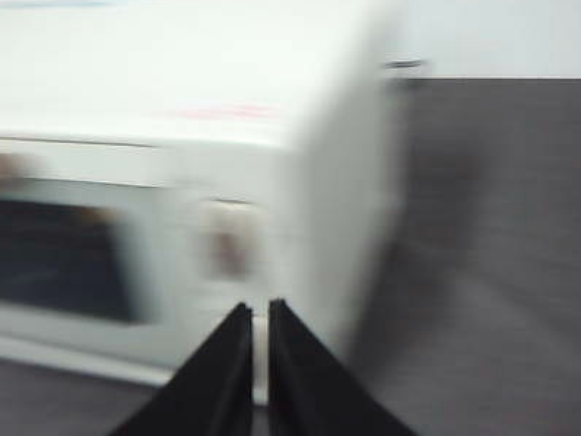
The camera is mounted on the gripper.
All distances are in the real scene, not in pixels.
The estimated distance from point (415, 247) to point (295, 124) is 25.6 cm.
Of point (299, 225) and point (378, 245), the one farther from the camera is point (378, 245).
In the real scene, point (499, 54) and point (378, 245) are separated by 31.9 cm, point to point.
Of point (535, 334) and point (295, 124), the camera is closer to point (295, 124).
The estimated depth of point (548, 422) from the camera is 39.2 cm.
